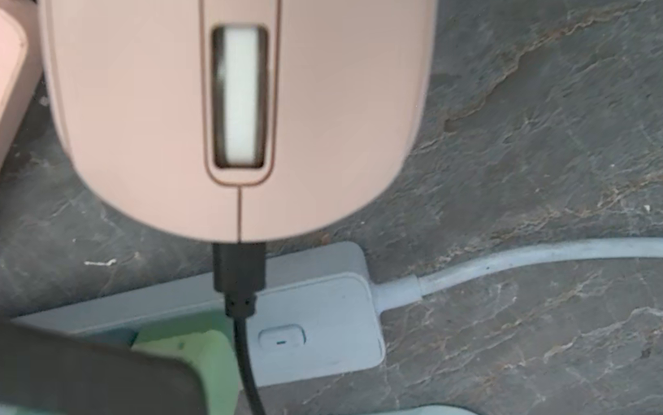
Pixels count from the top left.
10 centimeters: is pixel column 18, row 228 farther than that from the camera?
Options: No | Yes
Yes

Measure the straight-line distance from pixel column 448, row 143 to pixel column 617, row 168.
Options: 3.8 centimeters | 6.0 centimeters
6.0 centimeters

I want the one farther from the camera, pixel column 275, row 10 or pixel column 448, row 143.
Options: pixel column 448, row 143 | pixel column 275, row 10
pixel column 448, row 143

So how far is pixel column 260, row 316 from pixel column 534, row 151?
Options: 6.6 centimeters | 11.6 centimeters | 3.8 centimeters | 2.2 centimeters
11.6 centimeters

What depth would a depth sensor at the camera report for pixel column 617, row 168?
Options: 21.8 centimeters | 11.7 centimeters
21.8 centimeters

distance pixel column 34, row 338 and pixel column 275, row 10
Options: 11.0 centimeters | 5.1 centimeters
5.1 centimeters

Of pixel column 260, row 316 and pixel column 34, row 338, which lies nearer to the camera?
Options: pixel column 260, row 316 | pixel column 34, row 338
pixel column 34, row 338

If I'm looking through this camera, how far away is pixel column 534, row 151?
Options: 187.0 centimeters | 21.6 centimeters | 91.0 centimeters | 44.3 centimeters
21.6 centimeters

